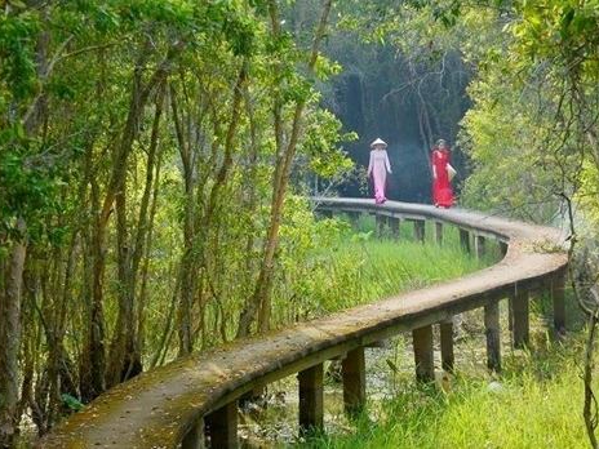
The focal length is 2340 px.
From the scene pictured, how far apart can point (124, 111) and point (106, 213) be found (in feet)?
3.87

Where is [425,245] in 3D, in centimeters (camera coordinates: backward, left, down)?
(-3302, -177, 30)

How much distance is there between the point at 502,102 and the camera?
2867 cm

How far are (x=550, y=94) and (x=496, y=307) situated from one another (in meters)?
9.18

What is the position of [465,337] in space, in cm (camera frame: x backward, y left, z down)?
(-2355, -167, 114)

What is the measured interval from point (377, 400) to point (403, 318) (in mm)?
672

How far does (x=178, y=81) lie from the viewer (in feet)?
53.4

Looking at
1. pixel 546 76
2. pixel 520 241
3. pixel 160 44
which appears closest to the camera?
pixel 546 76

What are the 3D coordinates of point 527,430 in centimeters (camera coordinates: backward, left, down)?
(-1381, -134, 122)

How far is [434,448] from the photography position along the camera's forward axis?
13607mm

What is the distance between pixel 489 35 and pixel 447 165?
11.4 metres

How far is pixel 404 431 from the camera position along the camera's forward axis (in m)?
14.6

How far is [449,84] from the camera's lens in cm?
5153

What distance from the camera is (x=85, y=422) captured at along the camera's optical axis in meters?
11.2

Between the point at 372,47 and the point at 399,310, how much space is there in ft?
111

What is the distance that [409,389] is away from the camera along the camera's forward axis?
17.9m

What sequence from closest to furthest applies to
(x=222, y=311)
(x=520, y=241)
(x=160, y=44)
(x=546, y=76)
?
(x=546, y=76) → (x=160, y=44) → (x=222, y=311) → (x=520, y=241)

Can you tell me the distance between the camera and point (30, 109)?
11562mm

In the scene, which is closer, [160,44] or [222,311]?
[160,44]

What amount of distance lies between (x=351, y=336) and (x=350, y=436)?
4.19 feet

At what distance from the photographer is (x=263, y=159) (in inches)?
770

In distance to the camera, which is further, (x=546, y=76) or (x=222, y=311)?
(x=222, y=311)
